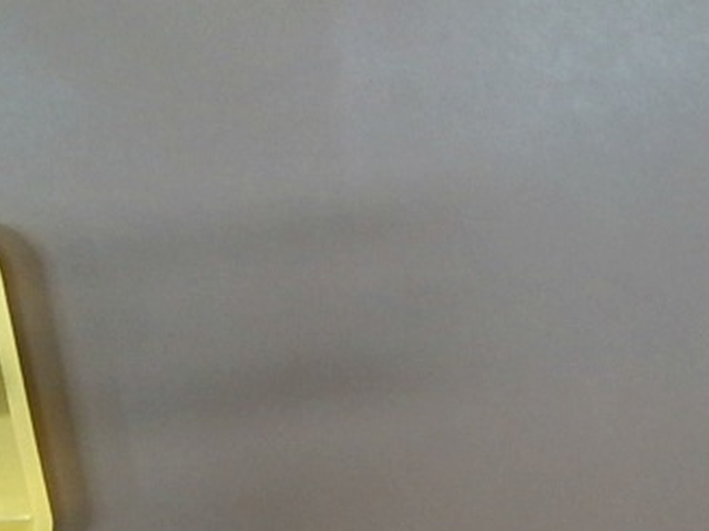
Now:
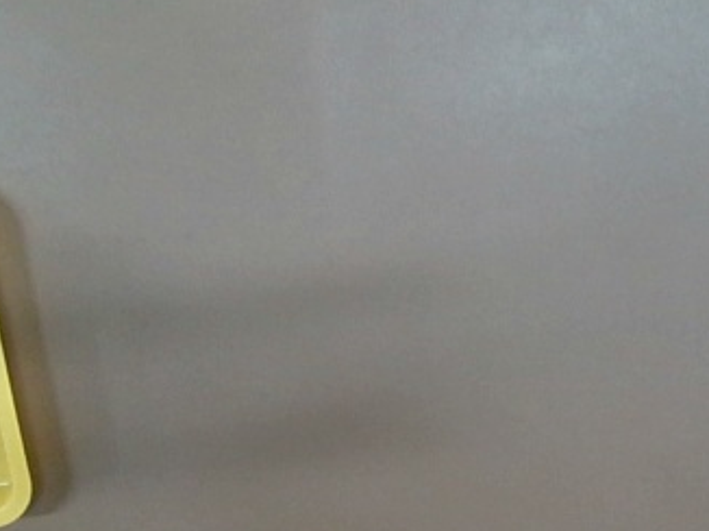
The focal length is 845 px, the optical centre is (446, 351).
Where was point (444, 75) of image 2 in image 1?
[468, 123]
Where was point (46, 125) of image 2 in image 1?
[69, 167]
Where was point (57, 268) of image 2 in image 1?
[79, 309]
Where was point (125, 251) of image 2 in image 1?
[146, 292]
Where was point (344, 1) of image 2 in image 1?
[369, 48]
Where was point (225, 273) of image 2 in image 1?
[246, 315]
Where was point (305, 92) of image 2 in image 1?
[329, 139]
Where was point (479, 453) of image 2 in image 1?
[496, 493]
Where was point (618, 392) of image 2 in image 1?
[635, 436]
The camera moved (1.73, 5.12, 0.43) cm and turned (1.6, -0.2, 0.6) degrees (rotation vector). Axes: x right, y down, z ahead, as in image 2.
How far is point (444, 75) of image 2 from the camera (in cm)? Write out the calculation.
Same point in image 1: (468, 123)
Lens distortion: small
Without the rotation = (468, 123) rotated by (-1.6, 0.2, -0.6) degrees = (469, 148)
Shift in y = 148 - 75 = 73 px
Pixels from centre = 148 - 351 = -203 px
Depth = (focal length * move down - pixels from centre * move ahead) / shift = (845 * 5.12 - (-203) * 0.43) / 73 = (4326.4 - (-87.29)) / 73 = 4413.69 / 73 = 60.5 cm
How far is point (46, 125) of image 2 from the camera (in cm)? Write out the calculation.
Same point in image 1: (69, 167)
Lens distortion: small
Without the rotation = (69, 167) rotated by (-1.6, 0.2, -0.6) degrees = (73, 196)
Shift in y = 196 - 125 = 71 px
Pixels from centre = 196 - 351 = -155 px
Depth = (focal length * move down - pixels from centre * move ahead) / shift = (845 * 5.12 - (-155) * 0.43) / 71 = (4326.4 - (-66.65)) / 71 = 4393.05 / 71 = 61.9 cm
